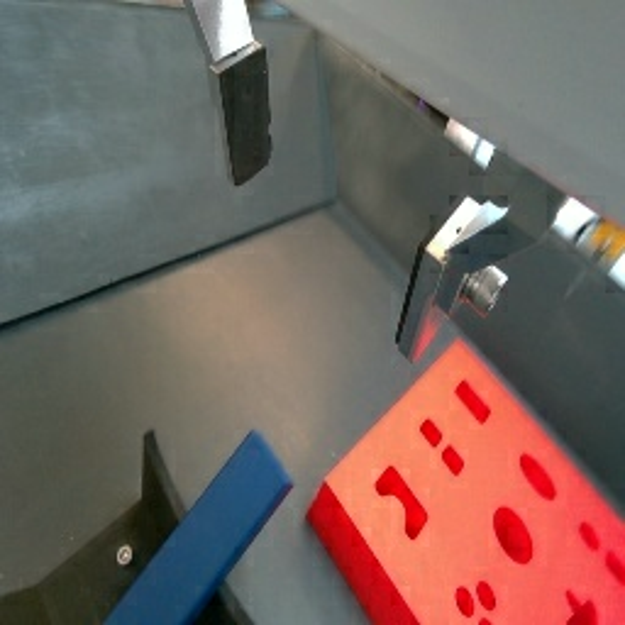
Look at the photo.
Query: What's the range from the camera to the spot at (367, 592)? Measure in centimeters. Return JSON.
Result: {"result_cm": 28.6}
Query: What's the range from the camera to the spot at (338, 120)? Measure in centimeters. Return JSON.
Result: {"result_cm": 59.6}
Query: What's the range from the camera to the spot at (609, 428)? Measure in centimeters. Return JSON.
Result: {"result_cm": 44.2}
